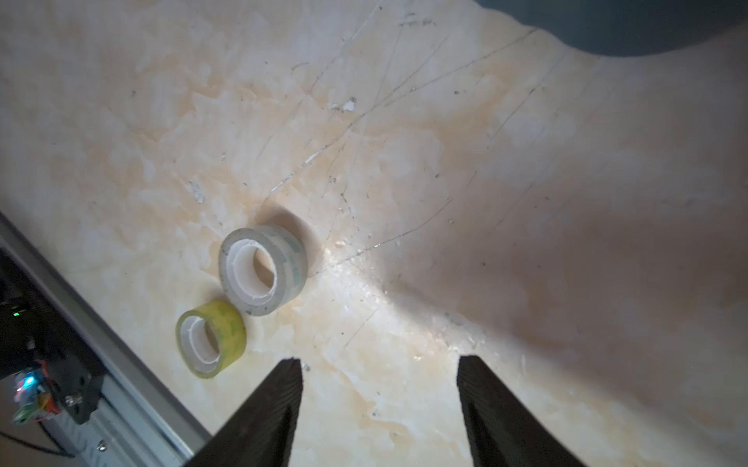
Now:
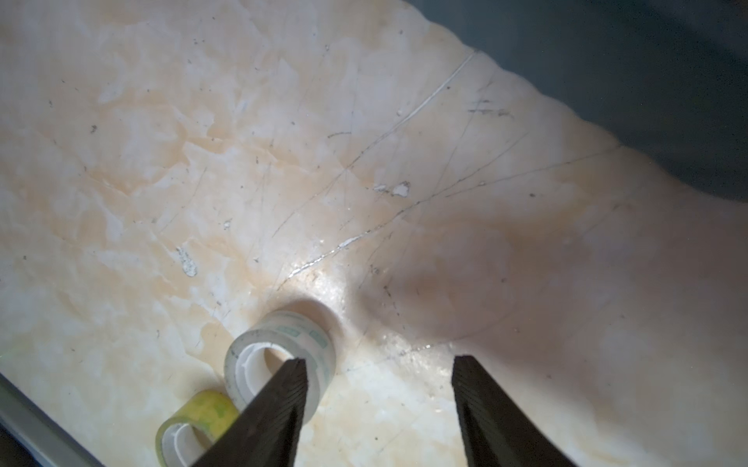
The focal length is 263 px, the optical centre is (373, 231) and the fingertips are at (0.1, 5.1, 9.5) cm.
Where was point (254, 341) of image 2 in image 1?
[239, 239]
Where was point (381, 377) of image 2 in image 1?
[343, 277]
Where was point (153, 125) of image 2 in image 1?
[171, 83]
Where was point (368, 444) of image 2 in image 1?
[336, 339]
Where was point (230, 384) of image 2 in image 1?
[227, 288]
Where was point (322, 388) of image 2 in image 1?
[296, 290]
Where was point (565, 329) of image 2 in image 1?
[494, 216]
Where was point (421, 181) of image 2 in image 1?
[364, 95]
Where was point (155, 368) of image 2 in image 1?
[179, 283]
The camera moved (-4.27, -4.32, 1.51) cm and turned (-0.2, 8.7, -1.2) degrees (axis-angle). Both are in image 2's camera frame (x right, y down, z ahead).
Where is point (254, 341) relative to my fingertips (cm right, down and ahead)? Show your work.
Match in image 1: (239, 239)
Lens distortion: small
Corrected for the turn = (239, 239) rotated by (0.2, -8.7, 1.2) degrees = (184, 235)
Disparity in y = 235 - 341 = -106 px
Pixels from centre = 235 - 231 = 4 px
Depth = (focal length × move down - pixels from centre × move ahead) / disparity = (263 × (-4.32) - 4 × 1.51) / (-106) = (-1136.16 - 6.04) / (-106) = -1142.2 / (-106) = 10.8 cm
Right of the camera ≈ -4.9 cm
Down from the camera ≈ 4.2 cm
Offset = (right, down, depth) - fingertips = (-4.9, 4.2, 10.8) - (0.1, 5.1, 9.5) = (-5.0, -0.9, 1.3) cm
Between the fingers? maybe
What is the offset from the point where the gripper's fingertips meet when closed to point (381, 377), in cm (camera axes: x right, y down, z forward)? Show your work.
Match in image 1: (343, 277)
Lens distortion: small
Corrected for the turn = (343, 277) rotated by (0.2, -8.7, 1.2) degrees = (301, 276)
Disparity in y = 276 - 377 = -101 px
Pixels from centre = 276 - 231 = 45 px
Depth = (focal length × move down - pixels from centre × move ahead) / disparity = (263 × (-4.32) - 45 × 1.51) / (-101) = (-1136.16 - 67.95) / (-101) = -1204.11 / (-101) = 11.9 cm
Right of the camera ≈ 0.4 cm
Down from the camera ≈ 6.2 cm
Offset = (right, down, depth) - fingertips = (0.4, 6.2, 11.9) - (0.1, 5.1, 9.5) = (0.3, 1.1, 2.4) cm
Between the fingers? no
